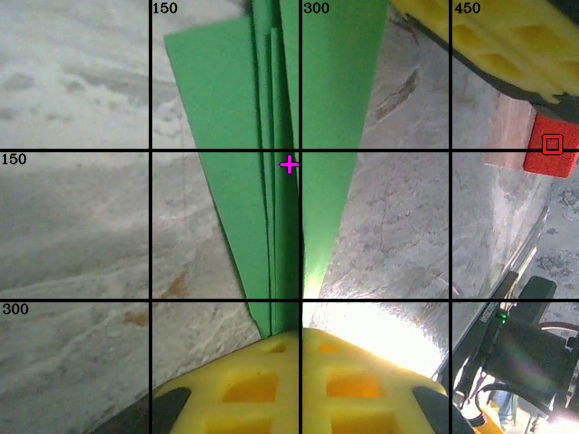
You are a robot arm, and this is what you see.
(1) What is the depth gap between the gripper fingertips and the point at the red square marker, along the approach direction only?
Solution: Looks like 0.188 meters.
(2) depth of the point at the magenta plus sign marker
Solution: Estimated at 0.072 meters.
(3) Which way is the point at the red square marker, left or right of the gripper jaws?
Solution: I'd say right.
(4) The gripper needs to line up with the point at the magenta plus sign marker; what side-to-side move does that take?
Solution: Around 0.002 meters left.
